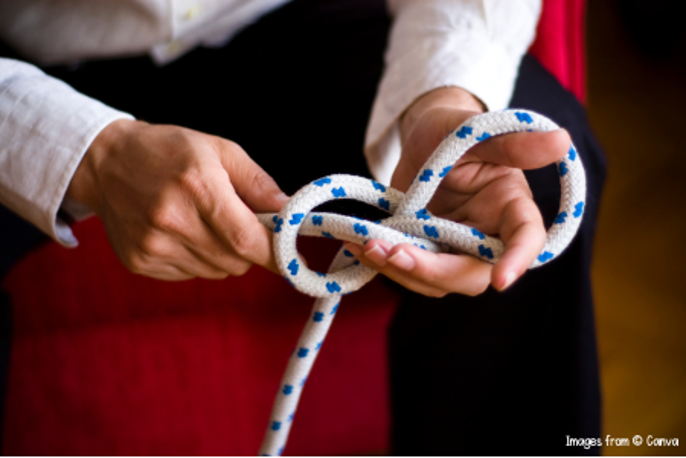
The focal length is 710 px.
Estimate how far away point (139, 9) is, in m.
0.544
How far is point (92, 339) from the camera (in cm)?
57.1
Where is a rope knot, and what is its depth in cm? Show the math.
Pixel: (413, 211)
Opposite edges: (276, 248), (581, 165)
Apparent size = sqrt((581 - 276)^2 + (248 - 165)^2) = 316 px
True size: about 17.5 cm
Depth = focal length * true size / apparent size = 710 * 17.5 / 316 = 39.3 cm
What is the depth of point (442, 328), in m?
0.531
